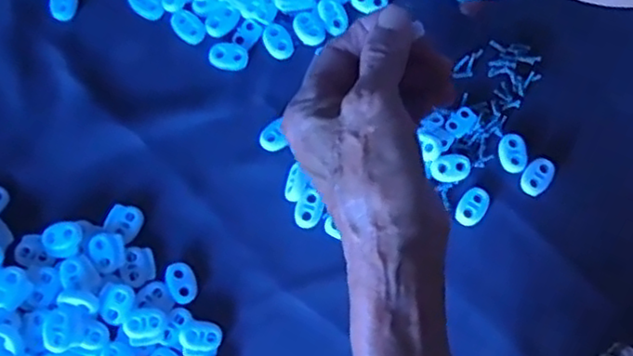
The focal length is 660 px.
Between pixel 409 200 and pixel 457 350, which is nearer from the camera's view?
pixel 409 200

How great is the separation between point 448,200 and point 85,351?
21.2 cm

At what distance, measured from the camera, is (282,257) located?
36.7 centimetres

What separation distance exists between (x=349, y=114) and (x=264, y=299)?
0.134m

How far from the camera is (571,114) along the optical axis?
1.258ft

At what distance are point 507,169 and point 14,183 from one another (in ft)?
0.910

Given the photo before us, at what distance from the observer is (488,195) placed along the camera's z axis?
372 mm

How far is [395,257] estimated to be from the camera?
26.6 cm

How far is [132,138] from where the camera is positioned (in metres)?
0.379

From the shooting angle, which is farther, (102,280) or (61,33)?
(61,33)

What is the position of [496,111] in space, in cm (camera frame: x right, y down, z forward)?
(10.5, -3.9, 38.5)

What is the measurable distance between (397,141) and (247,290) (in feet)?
0.456

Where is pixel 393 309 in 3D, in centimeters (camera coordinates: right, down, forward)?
(3.1, 5.3, 26.6)

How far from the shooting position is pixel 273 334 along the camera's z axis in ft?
1.192

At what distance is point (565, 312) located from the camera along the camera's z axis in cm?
36.4

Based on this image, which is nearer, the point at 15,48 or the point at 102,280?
the point at 102,280

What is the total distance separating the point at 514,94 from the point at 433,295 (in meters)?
0.159

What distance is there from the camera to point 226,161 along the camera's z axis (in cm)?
37.9

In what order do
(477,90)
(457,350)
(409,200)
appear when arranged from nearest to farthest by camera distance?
(409,200), (457,350), (477,90)

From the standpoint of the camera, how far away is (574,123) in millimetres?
382

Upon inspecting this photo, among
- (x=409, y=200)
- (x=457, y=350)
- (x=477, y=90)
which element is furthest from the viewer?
(x=477, y=90)

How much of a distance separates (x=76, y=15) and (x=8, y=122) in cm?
7.4

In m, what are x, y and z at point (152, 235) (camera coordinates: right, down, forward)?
(-0.091, 0.032, 0.369)
